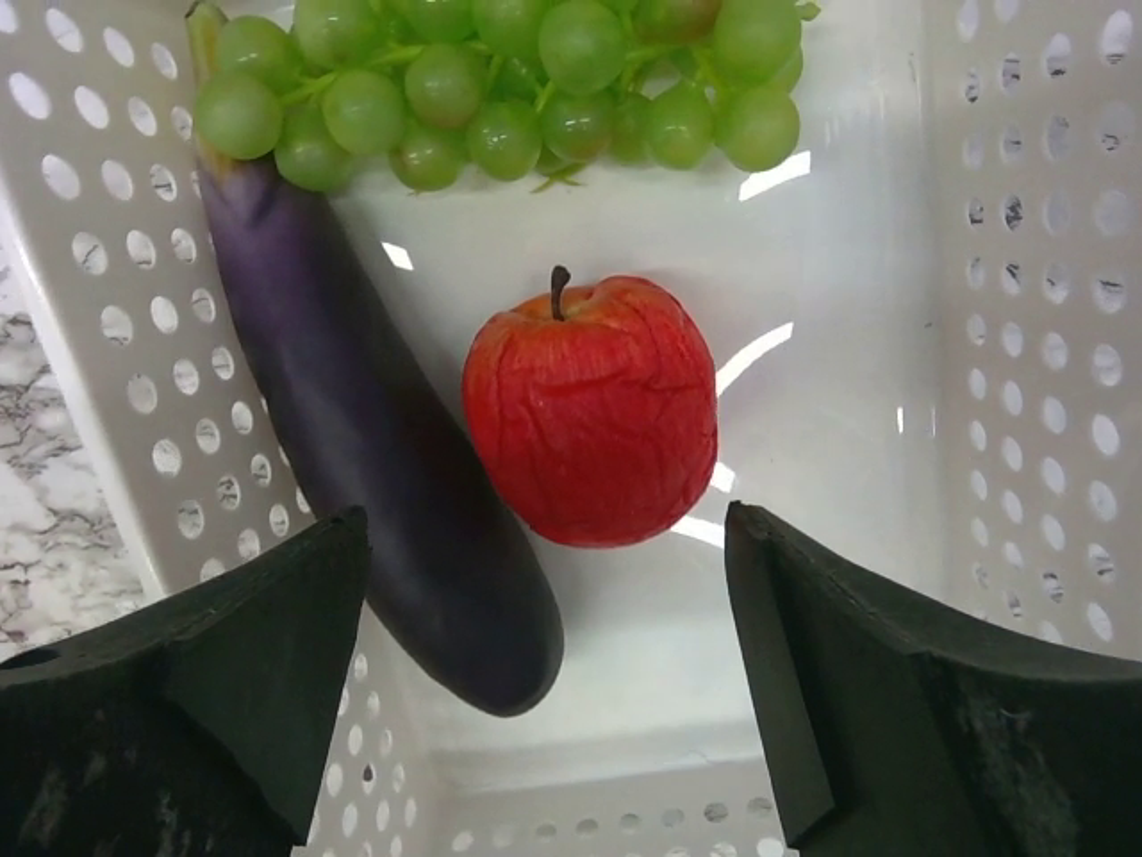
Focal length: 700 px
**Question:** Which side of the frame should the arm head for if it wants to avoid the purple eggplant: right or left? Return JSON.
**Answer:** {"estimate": "right"}

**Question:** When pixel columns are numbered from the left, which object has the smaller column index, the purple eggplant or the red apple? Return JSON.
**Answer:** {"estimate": "the purple eggplant"}

